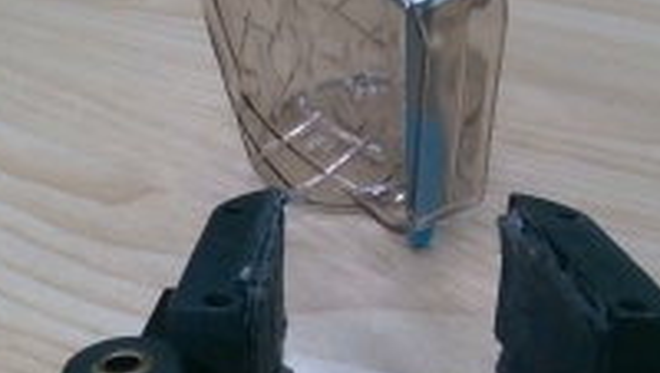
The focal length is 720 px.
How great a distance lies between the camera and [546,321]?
88mm

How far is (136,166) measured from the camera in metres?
0.25

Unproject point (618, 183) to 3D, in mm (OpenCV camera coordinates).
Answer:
(86, -1, 213)

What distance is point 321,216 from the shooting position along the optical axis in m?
0.22

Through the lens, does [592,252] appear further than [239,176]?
No

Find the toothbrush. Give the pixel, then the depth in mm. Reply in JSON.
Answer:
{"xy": [424, 80], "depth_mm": 150}

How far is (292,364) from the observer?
18.2 cm

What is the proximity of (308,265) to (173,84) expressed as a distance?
0.11m

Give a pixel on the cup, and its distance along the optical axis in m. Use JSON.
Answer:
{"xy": [331, 14], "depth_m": 0.167}

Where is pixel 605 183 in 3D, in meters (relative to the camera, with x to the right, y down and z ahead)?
(0.082, -0.001, 0.213)

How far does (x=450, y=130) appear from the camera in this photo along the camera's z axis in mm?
161

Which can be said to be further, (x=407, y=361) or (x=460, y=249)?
(x=460, y=249)

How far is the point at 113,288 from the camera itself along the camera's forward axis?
208 mm

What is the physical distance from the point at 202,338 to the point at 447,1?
0.299ft

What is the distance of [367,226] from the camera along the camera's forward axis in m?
0.21

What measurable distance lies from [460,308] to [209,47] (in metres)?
0.16

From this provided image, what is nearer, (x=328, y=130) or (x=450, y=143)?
(x=450, y=143)

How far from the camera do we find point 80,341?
196 mm

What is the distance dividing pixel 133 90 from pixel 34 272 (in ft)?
0.30
